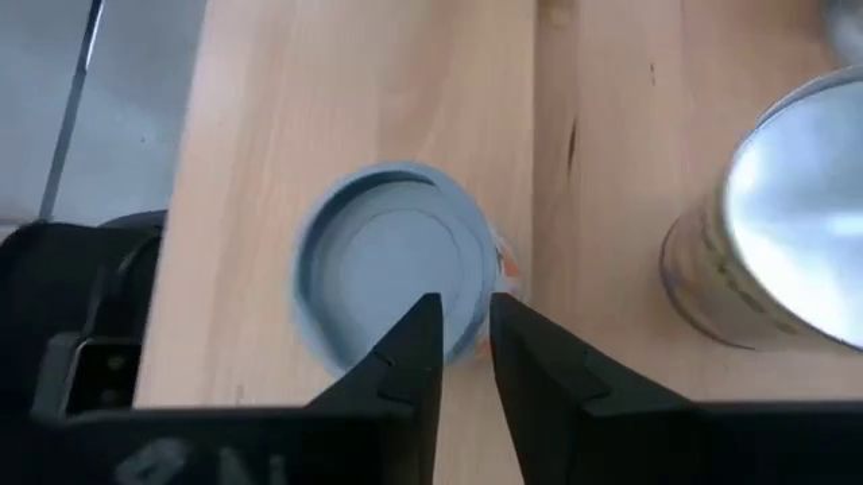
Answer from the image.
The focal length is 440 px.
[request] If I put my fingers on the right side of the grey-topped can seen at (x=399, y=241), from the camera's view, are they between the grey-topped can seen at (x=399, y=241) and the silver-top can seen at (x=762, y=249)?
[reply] yes
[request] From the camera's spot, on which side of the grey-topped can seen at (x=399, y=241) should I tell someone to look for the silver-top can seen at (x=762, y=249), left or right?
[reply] right
